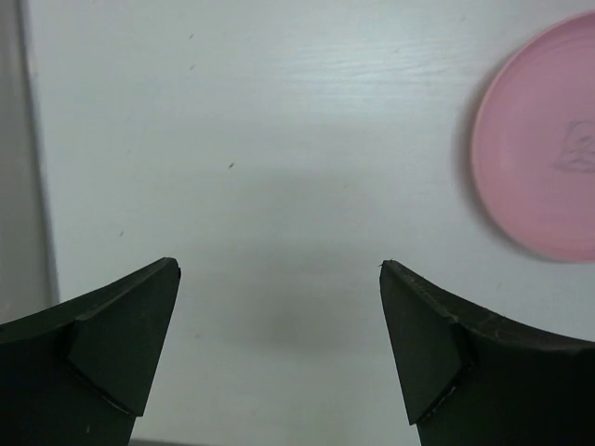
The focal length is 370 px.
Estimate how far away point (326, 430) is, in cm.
38.5
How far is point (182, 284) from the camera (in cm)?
37.3
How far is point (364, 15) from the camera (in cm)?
30.8
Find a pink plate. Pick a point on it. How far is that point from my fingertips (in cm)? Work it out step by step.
Where the fingertips would meet: pixel (277, 267), depth ≈ 14.9 cm
Pink plate: pixel (539, 158), depth ≈ 31.4 cm
Forward = object depth - fingertip depth = 31.4 - 14.9 = 16.5 cm
Right of the fingertips ≈ 22.2 cm
Down from the fingertips ≈ -7.6 cm
Straight-line distance = √(forward² + right² + down²) = √(16.5² + 22.2² + (-7.6)²) = 28.7 cm
